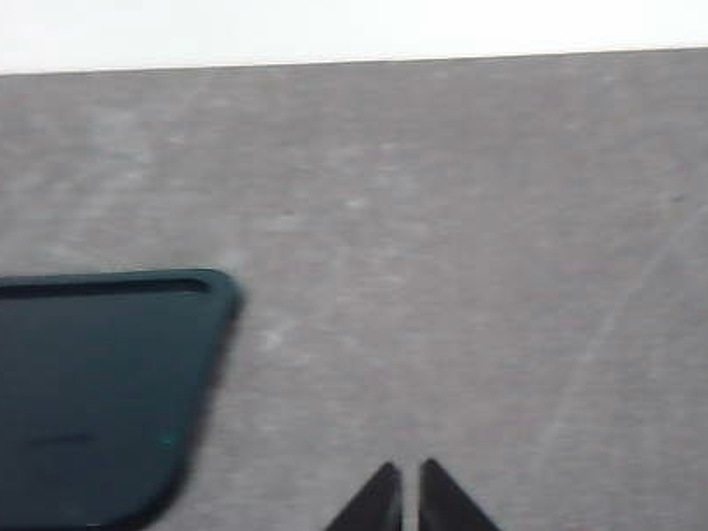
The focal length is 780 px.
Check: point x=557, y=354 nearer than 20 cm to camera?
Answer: No
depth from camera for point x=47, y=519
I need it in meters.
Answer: Its depth is about 0.271 m.
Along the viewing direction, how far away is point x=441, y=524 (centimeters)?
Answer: Roughly 9.7 cm from the viewpoint.
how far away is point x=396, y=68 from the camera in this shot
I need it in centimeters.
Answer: 68.9 cm, roughly.
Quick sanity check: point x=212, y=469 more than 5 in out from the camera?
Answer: Yes
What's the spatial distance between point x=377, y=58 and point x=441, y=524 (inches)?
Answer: Somewhere around 25.6 in.
